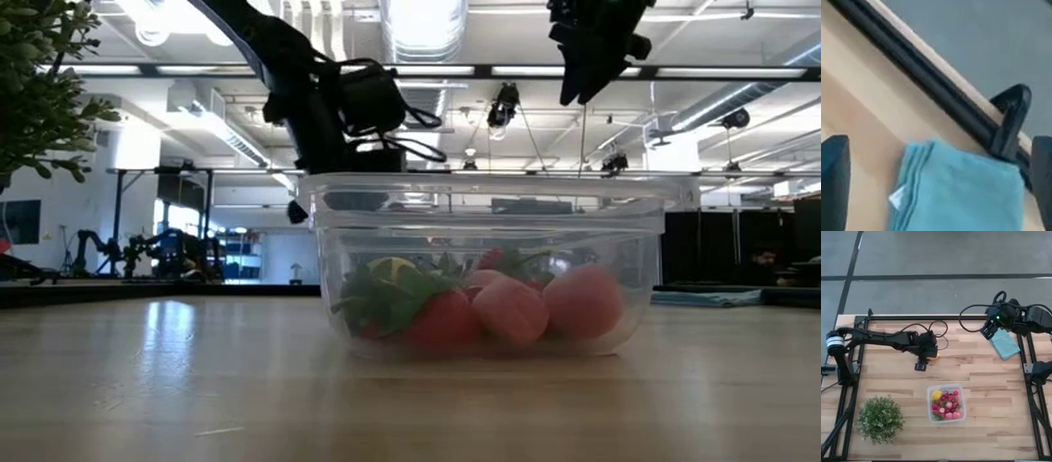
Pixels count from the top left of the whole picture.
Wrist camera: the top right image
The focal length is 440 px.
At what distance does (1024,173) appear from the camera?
0.423 m

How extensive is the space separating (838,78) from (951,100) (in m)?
0.109

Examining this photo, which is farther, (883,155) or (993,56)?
(993,56)

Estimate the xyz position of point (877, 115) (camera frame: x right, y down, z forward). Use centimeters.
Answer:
(-5.5, 0.0, 40.3)

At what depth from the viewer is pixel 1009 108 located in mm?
431

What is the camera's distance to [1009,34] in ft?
5.366

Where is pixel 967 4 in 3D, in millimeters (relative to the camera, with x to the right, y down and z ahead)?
(112, -408, 1603)

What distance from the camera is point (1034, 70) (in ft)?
5.345

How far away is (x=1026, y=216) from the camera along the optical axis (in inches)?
16.93

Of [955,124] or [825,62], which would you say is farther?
[955,124]

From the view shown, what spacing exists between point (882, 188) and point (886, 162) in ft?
0.075

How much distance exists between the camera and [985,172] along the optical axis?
0.408 meters

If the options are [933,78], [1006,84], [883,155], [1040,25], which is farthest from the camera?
[1040,25]

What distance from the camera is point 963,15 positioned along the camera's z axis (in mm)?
1582

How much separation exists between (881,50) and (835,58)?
0.046 metres

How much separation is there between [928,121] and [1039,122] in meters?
1.203

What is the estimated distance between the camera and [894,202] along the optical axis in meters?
0.376

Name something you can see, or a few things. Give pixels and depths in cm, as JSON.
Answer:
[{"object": "teal cloth", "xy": [945, 230], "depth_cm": 38.8}]
